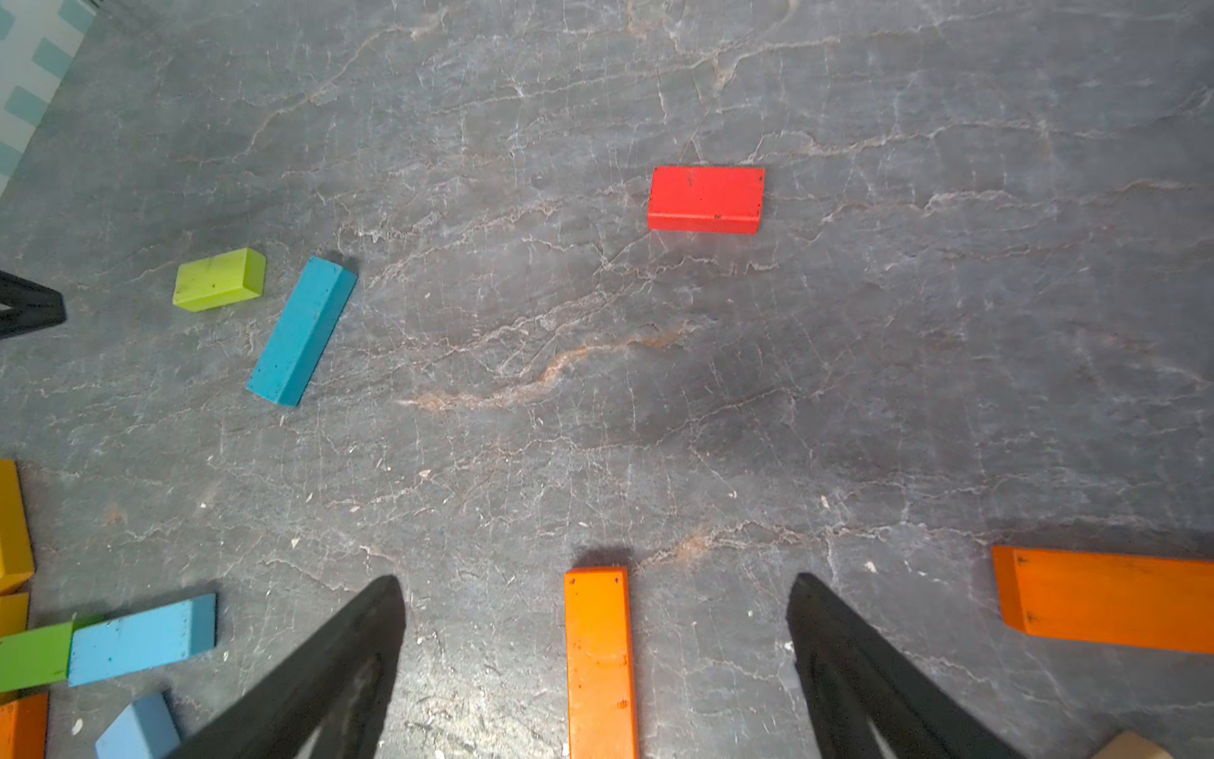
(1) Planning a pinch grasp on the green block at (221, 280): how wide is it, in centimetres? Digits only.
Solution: 3.5
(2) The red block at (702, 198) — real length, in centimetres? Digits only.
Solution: 6.0
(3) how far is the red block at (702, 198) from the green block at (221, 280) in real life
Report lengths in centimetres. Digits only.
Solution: 33.0
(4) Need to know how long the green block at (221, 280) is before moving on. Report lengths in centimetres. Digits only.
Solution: 7.0
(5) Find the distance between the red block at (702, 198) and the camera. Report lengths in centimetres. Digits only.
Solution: 23.3
